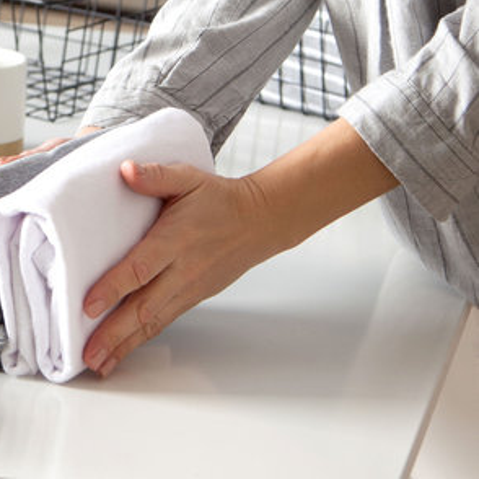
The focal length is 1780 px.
How far is the folded white towel at column 77, row 237 from me, looking through this camera in cm? Answer: about 116.7 cm
What length does the folded white towel at column 77, row 237 have in cm? Answer: about 20.0 cm
